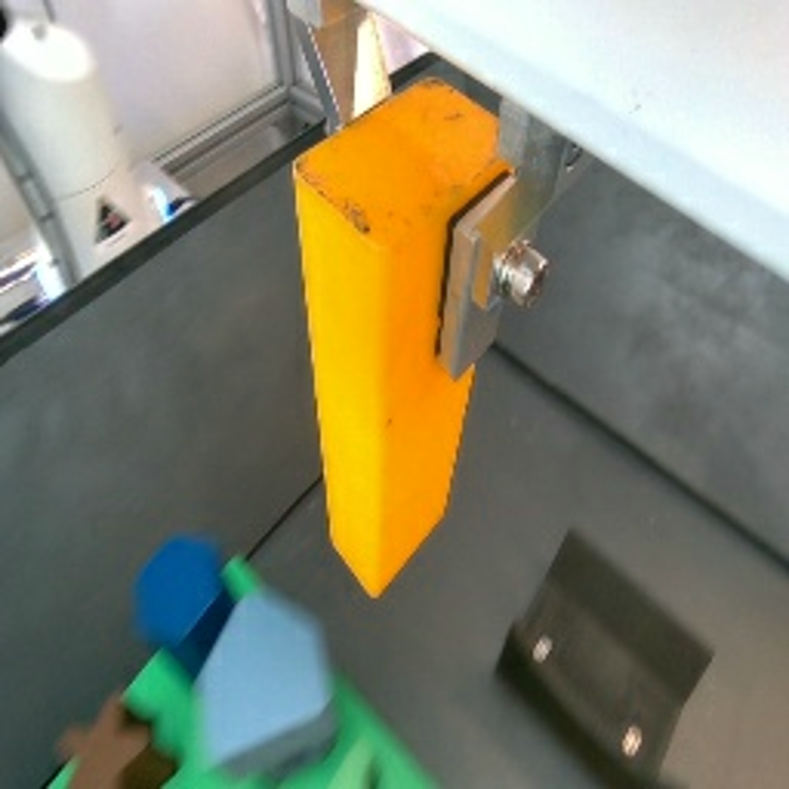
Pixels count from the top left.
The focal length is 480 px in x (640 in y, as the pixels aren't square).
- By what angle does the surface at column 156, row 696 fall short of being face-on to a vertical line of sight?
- 3°
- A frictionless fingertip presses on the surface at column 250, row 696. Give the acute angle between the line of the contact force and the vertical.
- 1°
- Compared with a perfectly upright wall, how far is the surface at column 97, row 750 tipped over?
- 90°
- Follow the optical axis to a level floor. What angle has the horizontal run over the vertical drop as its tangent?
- 42°
